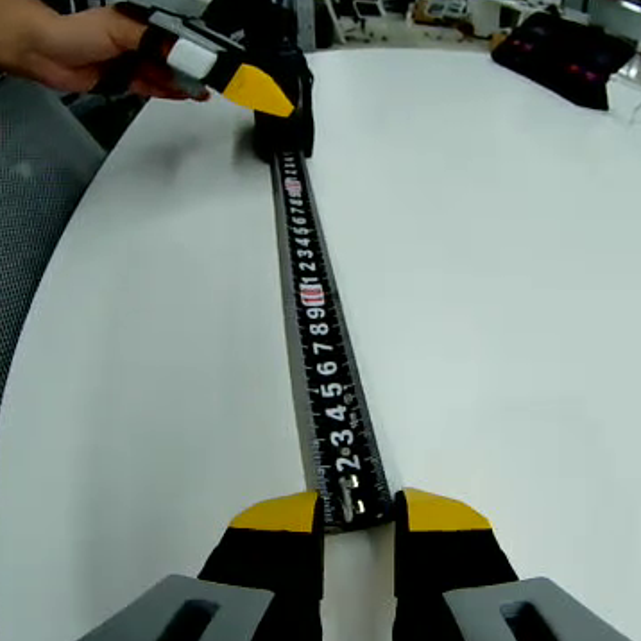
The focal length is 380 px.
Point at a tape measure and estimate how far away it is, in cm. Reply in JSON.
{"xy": [339, 437], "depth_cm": 13.1}
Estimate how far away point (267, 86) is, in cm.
23.1
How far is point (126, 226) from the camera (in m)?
0.232
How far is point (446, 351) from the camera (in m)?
0.161
